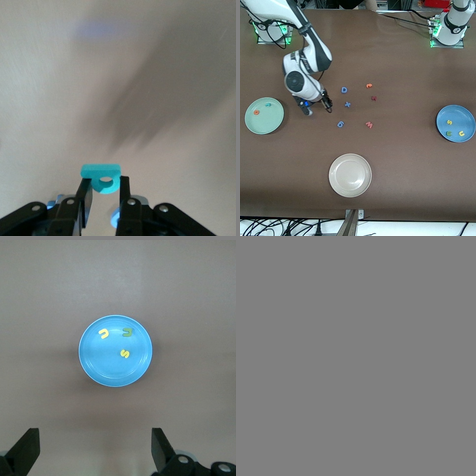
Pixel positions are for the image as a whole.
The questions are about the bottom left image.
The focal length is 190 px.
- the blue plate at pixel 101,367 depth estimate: 541 millimetres.
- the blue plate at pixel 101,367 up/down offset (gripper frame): Up: 10 millimetres.
